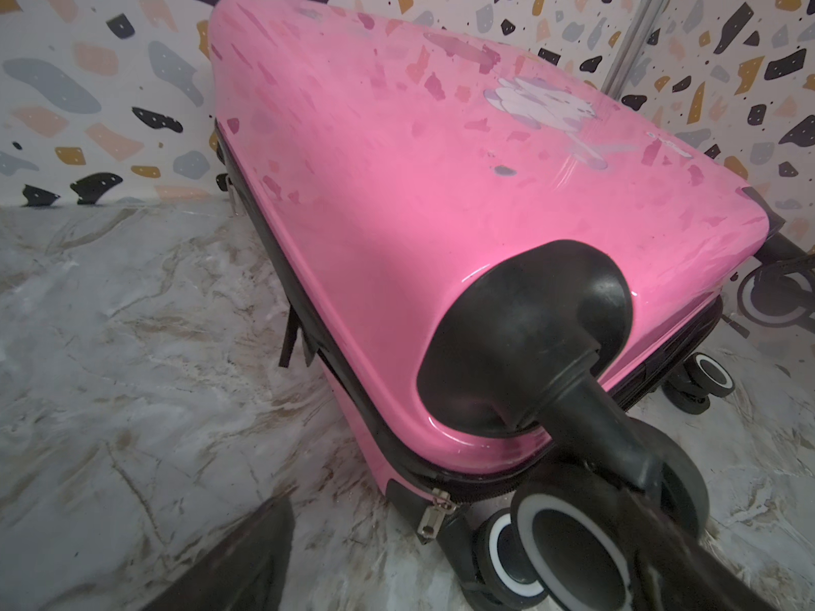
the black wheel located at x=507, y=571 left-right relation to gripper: right
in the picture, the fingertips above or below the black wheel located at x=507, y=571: above
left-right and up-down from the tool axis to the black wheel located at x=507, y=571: right: 3.3 cm, down: 14.4 cm
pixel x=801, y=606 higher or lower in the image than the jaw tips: lower
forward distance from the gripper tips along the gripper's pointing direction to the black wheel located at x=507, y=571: 6.4 cm
